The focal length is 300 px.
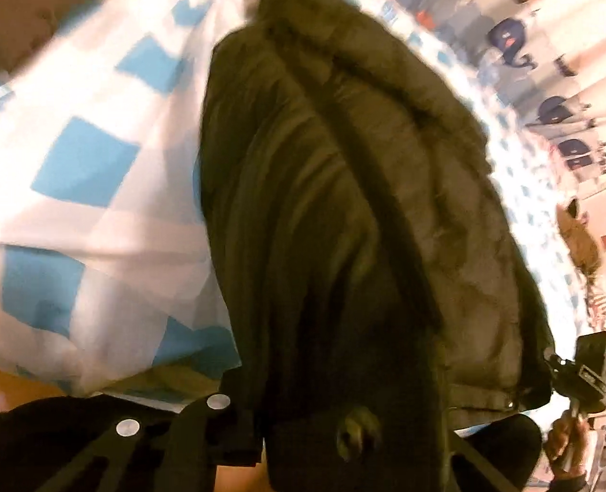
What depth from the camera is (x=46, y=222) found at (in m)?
0.105

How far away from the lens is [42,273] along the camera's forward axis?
0.104 meters

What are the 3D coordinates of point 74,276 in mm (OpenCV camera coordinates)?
(-117, 14, 117)

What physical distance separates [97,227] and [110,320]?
0.051m

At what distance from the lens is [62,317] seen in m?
0.112

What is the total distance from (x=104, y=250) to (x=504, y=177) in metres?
0.893

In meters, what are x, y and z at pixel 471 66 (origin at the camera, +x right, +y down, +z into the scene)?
(0.673, -0.707, 0.853)

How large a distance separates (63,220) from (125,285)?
0.163ft

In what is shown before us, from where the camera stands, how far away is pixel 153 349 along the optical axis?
14.1 cm

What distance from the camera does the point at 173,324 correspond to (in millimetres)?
149

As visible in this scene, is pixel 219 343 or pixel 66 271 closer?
pixel 66 271

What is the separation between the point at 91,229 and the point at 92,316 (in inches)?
1.82

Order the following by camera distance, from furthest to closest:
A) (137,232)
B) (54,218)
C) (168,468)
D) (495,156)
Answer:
1. (495,156)
2. (137,232)
3. (54,218)
4. (168,468)

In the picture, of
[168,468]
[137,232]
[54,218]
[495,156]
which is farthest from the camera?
[495,156]

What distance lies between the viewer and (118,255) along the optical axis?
134mm

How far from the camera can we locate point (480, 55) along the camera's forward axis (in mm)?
799

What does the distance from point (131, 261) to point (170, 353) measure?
5.7 cm

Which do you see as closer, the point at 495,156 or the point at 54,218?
the point at 54,218

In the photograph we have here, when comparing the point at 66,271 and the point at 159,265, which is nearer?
the point at 66,271

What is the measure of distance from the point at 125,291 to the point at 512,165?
109.5 centimetres

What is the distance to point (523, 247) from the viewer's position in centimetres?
58.3

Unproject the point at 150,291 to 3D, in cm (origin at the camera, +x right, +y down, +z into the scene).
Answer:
(-8.3, 2.4, 14.5)

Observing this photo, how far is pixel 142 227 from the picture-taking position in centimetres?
14.4
